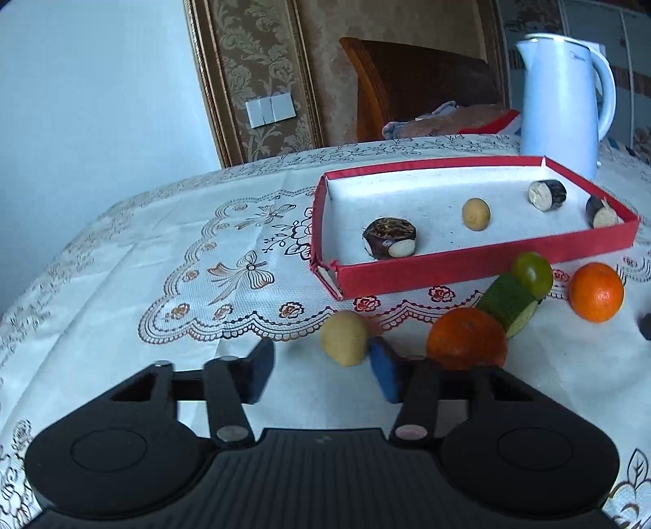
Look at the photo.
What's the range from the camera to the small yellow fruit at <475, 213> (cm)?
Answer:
approximately 24.3 centimetres
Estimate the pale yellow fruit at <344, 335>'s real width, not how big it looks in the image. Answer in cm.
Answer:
approximately 2.8 centimetres
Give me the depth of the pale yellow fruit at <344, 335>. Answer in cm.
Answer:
approximately 15.5 centimetres
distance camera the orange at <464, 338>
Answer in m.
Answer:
approximately 0.130 metres
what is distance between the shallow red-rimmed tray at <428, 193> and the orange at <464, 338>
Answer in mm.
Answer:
approximately 242 millimetres
